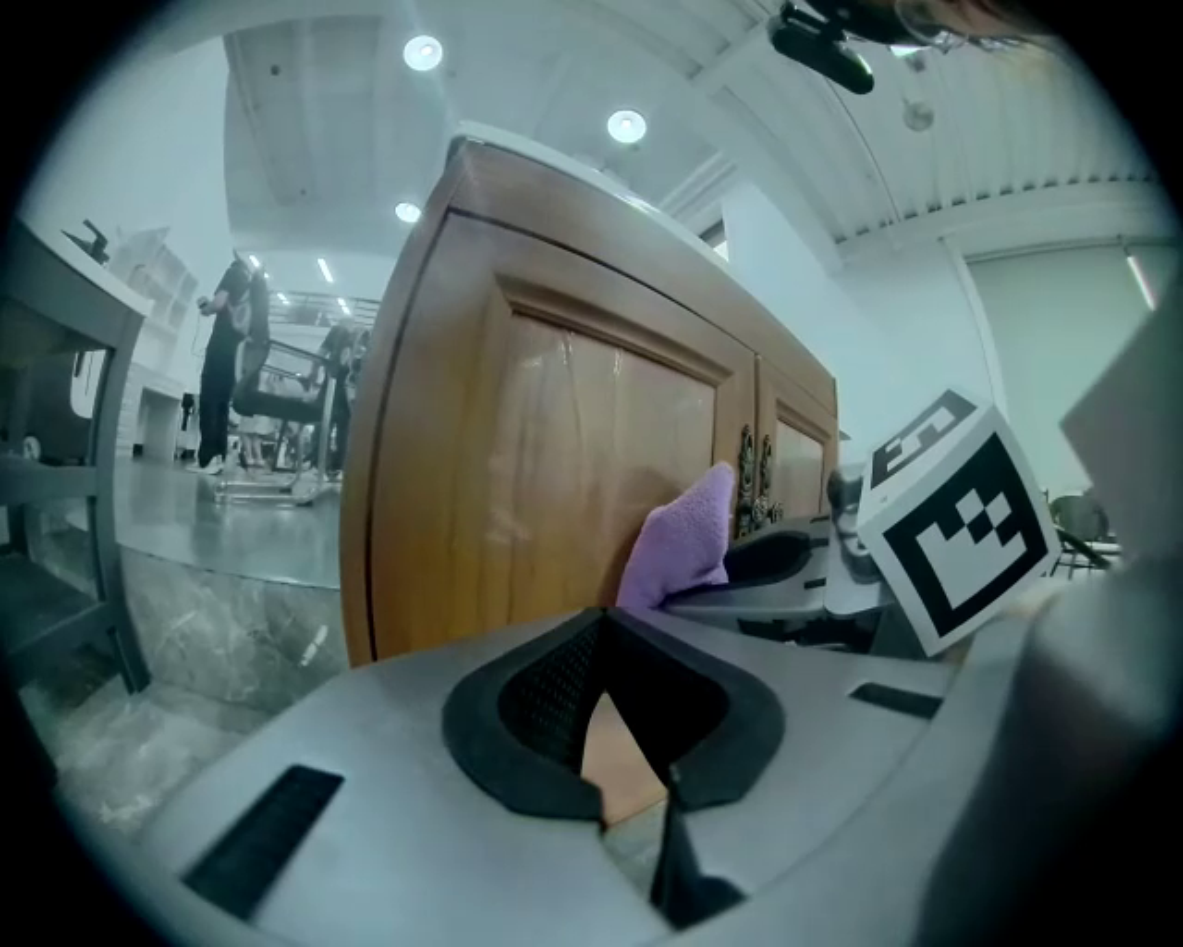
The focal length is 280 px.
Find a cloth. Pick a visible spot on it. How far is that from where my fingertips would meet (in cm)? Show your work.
Where the fingertips would meet: at (616, 601), depth ~ 11.0 cm
Cloth: at (681, 537), depth ~ 15.1 cm
Forward = object depth - fingertip depth = 15.1 - 11.0 = 4.1 cm
Right of the fingertips ~ 3.9 cm
Down from the fingertips ~ -1.7 cm
Distance = sqrt(forward**2 + right**2 + down**2) = sqrt(4.1**2 + 3.9**2 + (-1.7)**2) = 5.9 cm
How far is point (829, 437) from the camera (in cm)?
36.0
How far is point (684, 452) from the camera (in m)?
0.202
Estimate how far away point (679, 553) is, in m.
0.151
